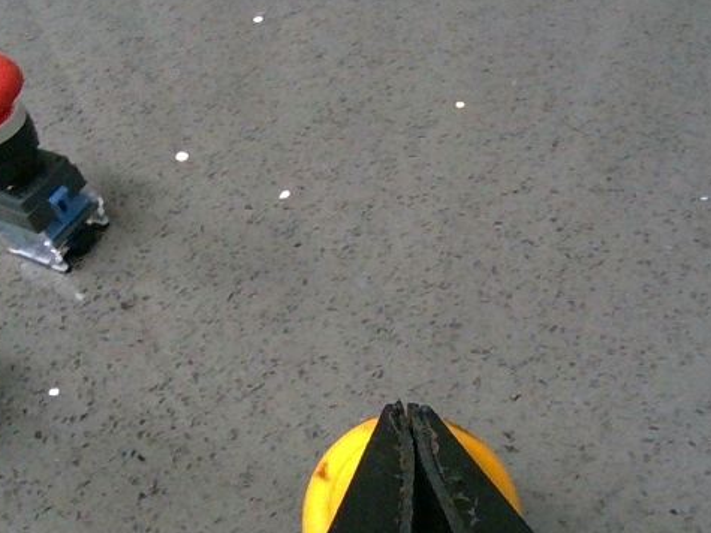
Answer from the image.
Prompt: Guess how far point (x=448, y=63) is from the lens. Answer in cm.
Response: The depth of point (x=448, y=63) is 31.7cm.

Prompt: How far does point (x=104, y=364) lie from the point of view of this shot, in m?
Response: Seen from the camera, point (x=104, y=364) lies at a depth of 0.212m.

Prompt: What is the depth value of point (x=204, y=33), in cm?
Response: Point (x=204, y=33) appears at a camera distance of 34.6cm.

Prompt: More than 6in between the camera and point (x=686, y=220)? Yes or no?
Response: Yes

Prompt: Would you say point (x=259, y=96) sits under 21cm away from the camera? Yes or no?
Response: No

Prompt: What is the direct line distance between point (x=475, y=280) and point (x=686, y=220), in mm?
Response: Point (x=686, y=220) lies at a distance from point (x=475, y=280) of about 93mm.

